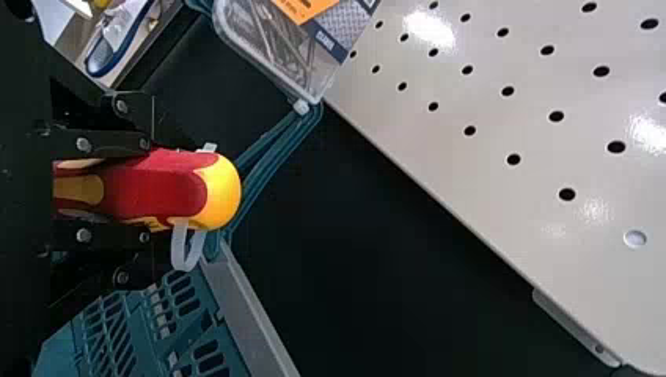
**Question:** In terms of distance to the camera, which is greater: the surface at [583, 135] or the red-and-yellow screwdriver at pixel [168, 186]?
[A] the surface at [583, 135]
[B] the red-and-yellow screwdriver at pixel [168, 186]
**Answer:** A

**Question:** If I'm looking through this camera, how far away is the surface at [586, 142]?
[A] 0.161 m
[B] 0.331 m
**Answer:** A

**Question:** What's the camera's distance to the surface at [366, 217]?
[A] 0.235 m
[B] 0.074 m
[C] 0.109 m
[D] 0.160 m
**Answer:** A

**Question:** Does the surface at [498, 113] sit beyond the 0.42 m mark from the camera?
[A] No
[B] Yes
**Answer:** A

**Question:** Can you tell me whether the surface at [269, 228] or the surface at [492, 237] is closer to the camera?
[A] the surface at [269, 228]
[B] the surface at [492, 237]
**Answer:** B

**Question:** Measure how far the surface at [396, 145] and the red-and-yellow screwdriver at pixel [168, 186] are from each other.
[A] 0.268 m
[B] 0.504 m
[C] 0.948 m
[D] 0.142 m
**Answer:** D

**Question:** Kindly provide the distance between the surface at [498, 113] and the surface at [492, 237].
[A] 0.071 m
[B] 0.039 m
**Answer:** A

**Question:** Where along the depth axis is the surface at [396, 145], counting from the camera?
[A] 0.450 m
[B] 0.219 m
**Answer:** B

